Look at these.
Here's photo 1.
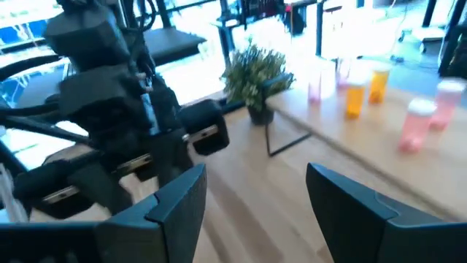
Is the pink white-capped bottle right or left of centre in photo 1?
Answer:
right
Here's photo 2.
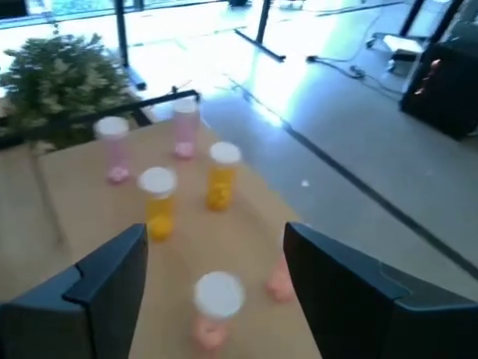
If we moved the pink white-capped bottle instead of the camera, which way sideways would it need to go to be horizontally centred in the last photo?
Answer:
right
